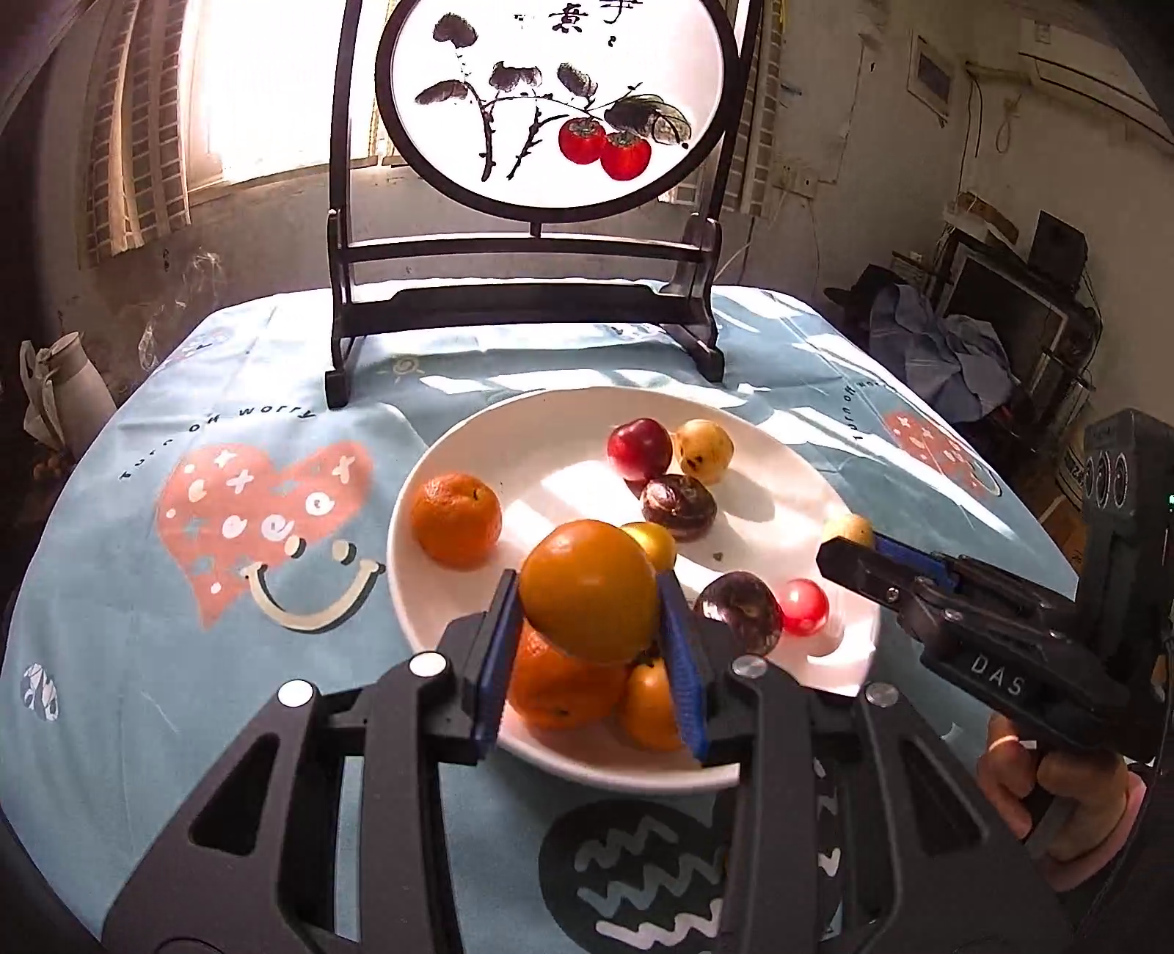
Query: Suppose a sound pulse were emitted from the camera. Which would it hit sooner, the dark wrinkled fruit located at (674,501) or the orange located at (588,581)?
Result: the orange
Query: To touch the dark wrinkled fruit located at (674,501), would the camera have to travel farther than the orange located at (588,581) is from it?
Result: yes
